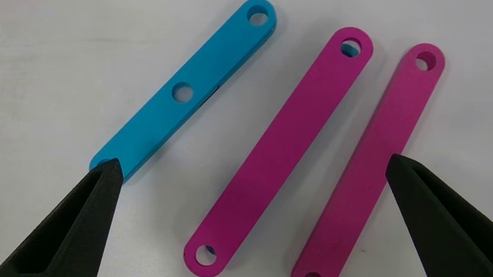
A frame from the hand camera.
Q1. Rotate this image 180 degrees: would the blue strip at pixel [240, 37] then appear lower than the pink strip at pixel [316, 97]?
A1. Yes.

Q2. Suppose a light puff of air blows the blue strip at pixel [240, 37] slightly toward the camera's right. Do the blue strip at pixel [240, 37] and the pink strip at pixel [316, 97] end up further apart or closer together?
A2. Closer together.

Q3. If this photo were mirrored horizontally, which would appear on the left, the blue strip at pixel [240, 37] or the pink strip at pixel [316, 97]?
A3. The pink strip.

